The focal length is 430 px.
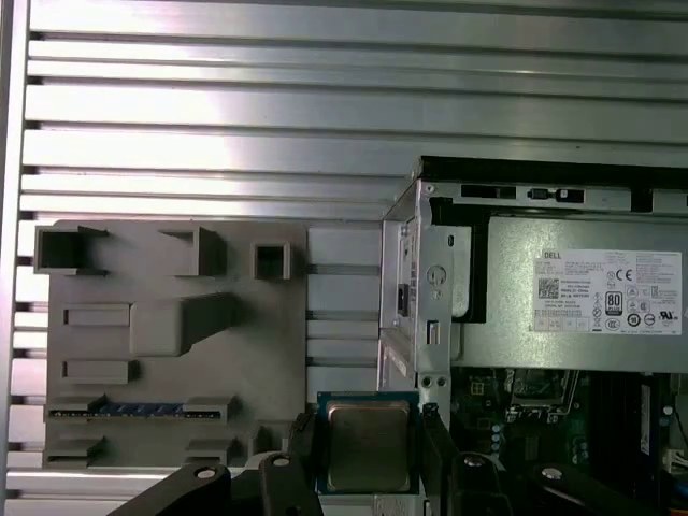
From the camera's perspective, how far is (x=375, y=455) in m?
0.149

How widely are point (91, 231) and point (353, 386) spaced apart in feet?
0.826

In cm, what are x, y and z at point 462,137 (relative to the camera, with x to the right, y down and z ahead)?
(10.5, -11.2, 37.6)

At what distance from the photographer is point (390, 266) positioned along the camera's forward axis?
1.183 ft

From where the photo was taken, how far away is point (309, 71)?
0.376 metres

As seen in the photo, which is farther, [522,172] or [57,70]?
[57,70]

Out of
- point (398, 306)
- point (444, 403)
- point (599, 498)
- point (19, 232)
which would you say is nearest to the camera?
point (599, 498)

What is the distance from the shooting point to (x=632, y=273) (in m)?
0.215

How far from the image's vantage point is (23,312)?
36.5 centimetres

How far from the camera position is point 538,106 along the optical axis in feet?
1.244

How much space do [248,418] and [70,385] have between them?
0.153m

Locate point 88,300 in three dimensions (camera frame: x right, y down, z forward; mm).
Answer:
(-217, 32, 358)

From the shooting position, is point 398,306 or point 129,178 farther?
point 129,178

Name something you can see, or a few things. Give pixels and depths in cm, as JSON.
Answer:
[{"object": "cpu", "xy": [368, 443], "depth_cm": 14.9}, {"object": "grey fixture", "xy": [162, 334], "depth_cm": 22.1}]

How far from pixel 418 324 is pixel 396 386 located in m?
0.092

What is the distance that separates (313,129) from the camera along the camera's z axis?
14.74 inches

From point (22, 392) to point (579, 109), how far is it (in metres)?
0.552

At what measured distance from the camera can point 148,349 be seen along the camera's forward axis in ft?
0.724
